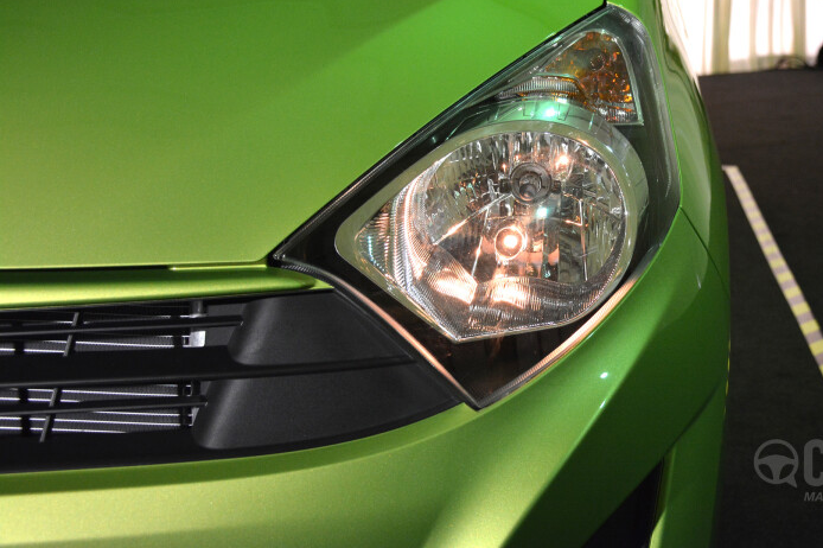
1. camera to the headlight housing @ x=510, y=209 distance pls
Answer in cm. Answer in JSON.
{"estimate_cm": 154.4}
